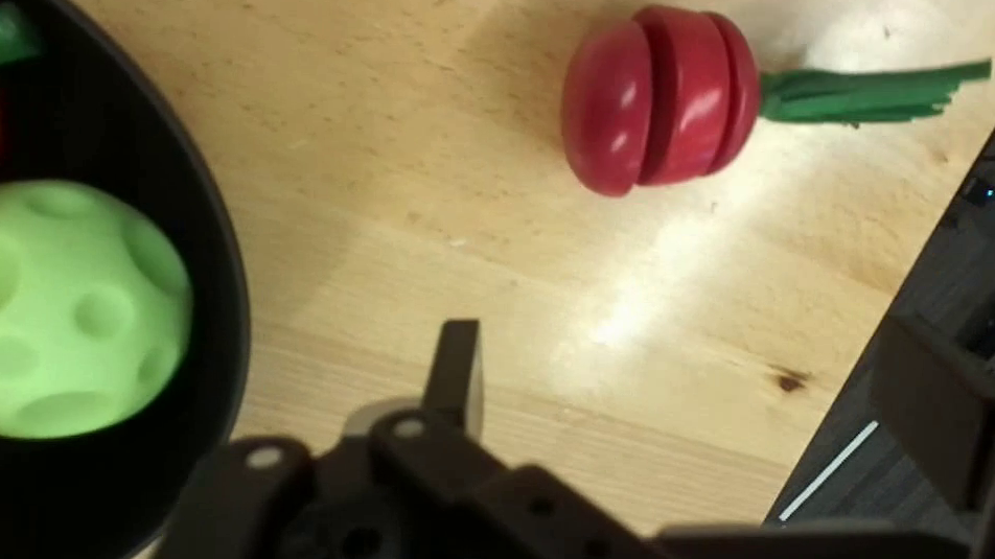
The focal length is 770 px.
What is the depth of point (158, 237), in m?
0.201
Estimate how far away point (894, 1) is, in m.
0.267
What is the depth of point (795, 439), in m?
0.333
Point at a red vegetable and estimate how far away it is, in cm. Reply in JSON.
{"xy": [660, 110], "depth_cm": 21.0}
